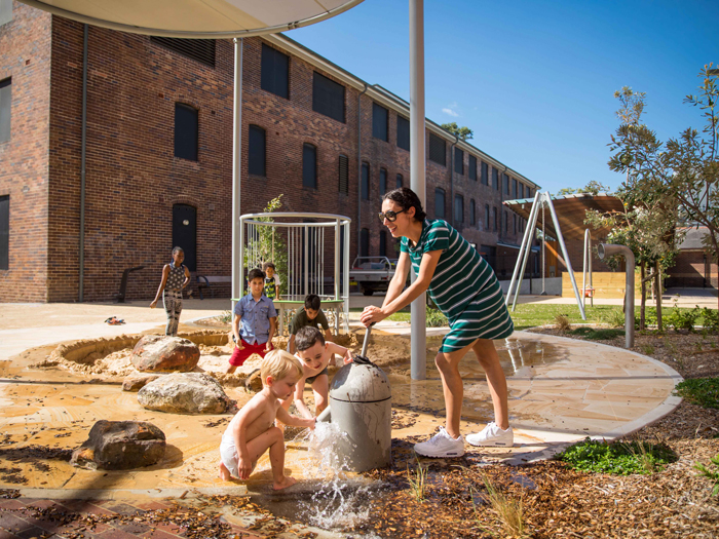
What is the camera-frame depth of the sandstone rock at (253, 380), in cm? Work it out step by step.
Edges: (256, 368), (256, 392)
Actual size parallel to the image plane ≈ 25.7 cm
Size in pixels = 392 - 368 = 24 px
Focal length ≈ 490 px
Depth = focal length * actual size / size in pixels = 490 * 25.7 / 24 = 524.7 cm
